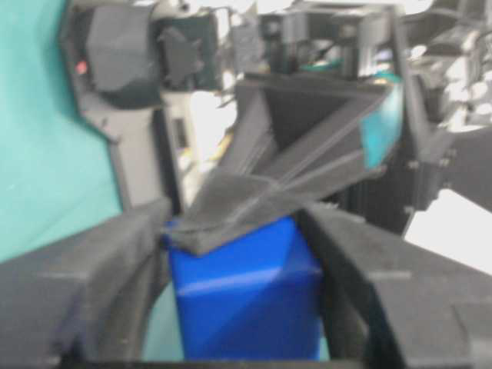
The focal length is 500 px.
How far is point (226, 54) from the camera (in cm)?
52.4
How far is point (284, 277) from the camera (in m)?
0.14
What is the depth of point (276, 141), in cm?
18.6
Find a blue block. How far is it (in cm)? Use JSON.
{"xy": [246, 308], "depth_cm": 13.7}
